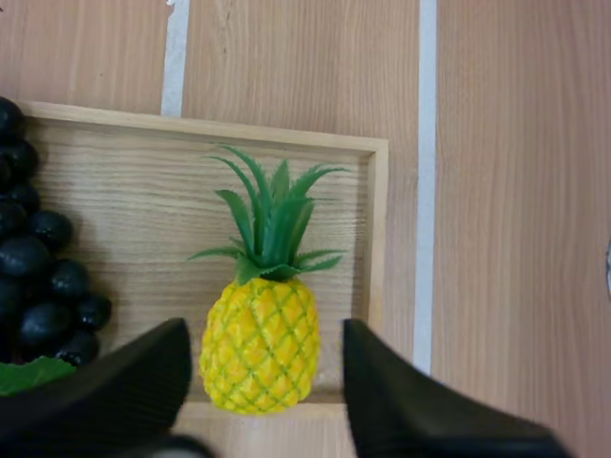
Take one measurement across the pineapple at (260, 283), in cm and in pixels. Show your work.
Physical size: about 12.5 cm
Opposite edges: (232, 410), (287, 162)
Apparent size = sqrt((287 - 232)^2 + (410 - 162)^2) = 254 px
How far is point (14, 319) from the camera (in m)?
0.161
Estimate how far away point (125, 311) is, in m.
0.207
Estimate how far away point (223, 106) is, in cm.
22.9
